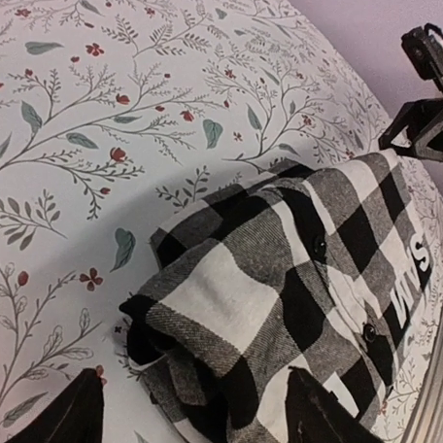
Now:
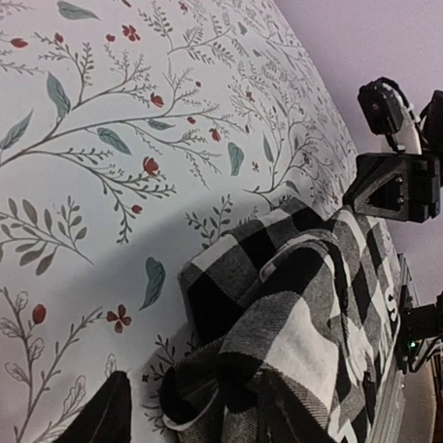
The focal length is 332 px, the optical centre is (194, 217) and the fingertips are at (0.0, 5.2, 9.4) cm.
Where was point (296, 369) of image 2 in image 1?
[195, 308]
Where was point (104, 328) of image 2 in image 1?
[77, 288]
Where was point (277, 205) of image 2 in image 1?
[267, 168]
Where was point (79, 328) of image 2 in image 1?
[55, 288]
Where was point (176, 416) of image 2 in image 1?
[136, 358]
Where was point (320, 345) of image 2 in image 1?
[238, 287]
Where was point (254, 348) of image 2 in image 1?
[157, 290]
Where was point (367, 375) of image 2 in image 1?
[370, 327]
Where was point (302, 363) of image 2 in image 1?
[208, 303]
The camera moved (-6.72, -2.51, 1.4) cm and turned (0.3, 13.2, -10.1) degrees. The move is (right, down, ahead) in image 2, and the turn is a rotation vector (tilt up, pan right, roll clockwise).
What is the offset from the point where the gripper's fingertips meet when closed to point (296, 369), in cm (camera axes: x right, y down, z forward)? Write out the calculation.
In image 1: (195, 308)
Lens distortion: significant, but it mostly cancels in the depth
Without the rotation = (195, 308) rotated by (-0.3, -13.2, 10.1) degrees = (101, 305)
Shift in x = 101 − 296 = -195 px
Pixels from centre = 101 − 194 = -93 px
Depth = (focal length × move right − pixels from centre × move ahead) / shift = (332 × (-6.72) − (-93) × 1.4) / (-195) = (-2231.04 − (-130.2)) / (-195) = -2100.84 / (-195) = 10.8 cm
Right of the camera ≈ 3.7 cm
Down from the camera ≈ 5.5 cm
From the fingertips = (right, down, depth) − fingertips = (3.7, 5.5, 10.8) − (0.0, 5.2, 9.4) = (3.7, 0.3, 1.4) cm
Would the fingertips close on that exact spot? maybe
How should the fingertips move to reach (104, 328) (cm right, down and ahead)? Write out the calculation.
In image 1: (77, 288)
Lens distortion: significant, but it mostly cancels in the depth
Without the rotation = (77, 288) rotated by (-0.3, -13.2, 10.1) degrees = (-31, 267)
Shift in x = -31 − 104 = -135 px
Pixels from centre = -31 − 194 = -225 px
Depth = (focal length × move right − pixels from centre × move ahead) / shift = (332 × (-6.72) − (-225) × 1.4) / (-135) = (-2231.04 − (-315)) / (-135) = -1916.04 / (-135) = 14.2 cm
Right of the camera ≈ -4.1 cm
Down from the camera ≈ 5.1 cm
From the fingertips = (right, down, depth) − fingertips = (-4.1, 5.1, 14.2) − (0.0, 5.2, 9.4) = (-4.1, -0.1, 4.8) cm
Would the fingertips close on that exact spot? no
